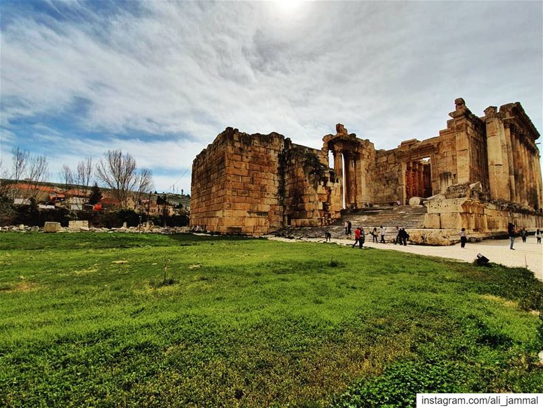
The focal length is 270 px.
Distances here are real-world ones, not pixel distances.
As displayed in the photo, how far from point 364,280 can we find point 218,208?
36.4 feet

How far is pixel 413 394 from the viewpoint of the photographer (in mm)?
1906

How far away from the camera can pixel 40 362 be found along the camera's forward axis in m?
2.12

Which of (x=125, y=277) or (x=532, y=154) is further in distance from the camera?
(x=532, y=154)

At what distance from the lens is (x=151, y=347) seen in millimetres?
2396

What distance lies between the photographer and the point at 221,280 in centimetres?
458

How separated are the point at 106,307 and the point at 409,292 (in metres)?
4.18

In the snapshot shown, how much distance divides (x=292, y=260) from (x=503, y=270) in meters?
4.50

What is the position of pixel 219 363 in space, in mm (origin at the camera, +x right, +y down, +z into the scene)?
(-431, 1322, 2207)

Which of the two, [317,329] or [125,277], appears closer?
[317,329]

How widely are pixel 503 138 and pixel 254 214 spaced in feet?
71.9

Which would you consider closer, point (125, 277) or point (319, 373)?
point (319, 373)

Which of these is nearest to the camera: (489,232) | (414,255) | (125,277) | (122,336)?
(122,336)

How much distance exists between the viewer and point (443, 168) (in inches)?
900

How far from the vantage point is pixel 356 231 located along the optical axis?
9.92 m

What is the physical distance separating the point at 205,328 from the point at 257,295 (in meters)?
1.15

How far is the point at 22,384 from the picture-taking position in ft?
6.23

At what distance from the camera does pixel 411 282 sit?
14.9 feet

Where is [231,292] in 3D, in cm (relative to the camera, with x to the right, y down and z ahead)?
(-58, 130, 391)

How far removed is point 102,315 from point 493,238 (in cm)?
1774

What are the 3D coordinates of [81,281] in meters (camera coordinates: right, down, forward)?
(-3.15, 1.29, 4.41)

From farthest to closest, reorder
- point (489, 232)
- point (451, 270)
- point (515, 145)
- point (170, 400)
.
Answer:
point (515, 145) → point (489, 232) → point (451, 270) → point (170, 400)

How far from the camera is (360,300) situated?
363cm
